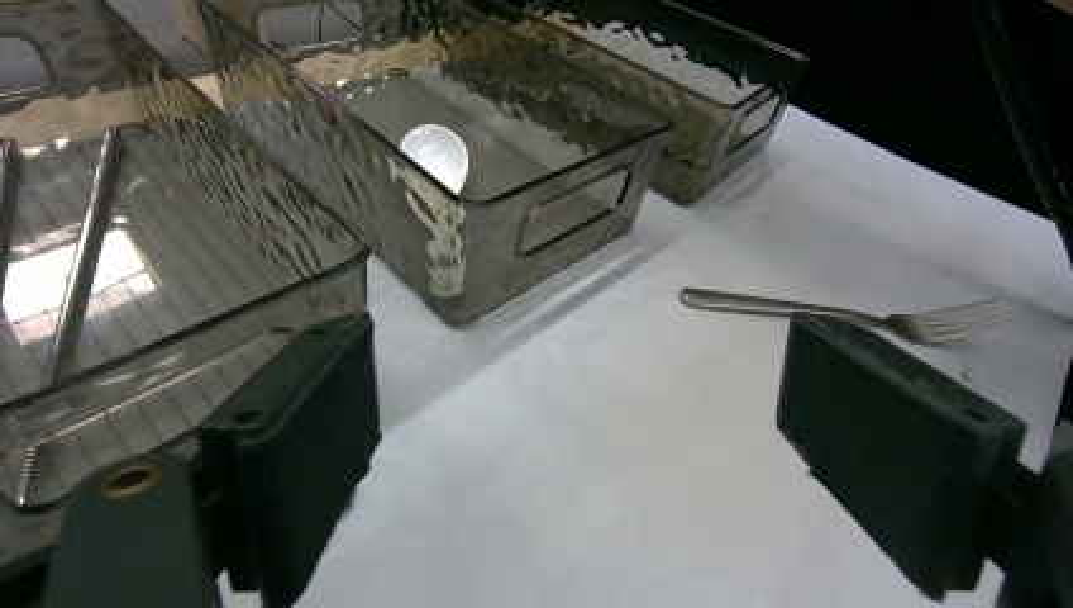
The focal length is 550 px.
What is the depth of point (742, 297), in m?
0.32
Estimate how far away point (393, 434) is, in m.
0.23
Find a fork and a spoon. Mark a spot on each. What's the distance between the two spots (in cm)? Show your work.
Fork: at (940, 325), depth: about 34.0 cm
Spoon: at (434, 145), depth: about 34.6 cm
Difference across the image: about 33.6 cm
Depth difference = 34.6 - 34.0 = 0.6 cm
Distance = sqrt(difference across the image^2 + depth difference^2) = sqrt(33.6^2 + 0.6^2) = 33.6 cm
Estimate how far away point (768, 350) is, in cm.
30.0
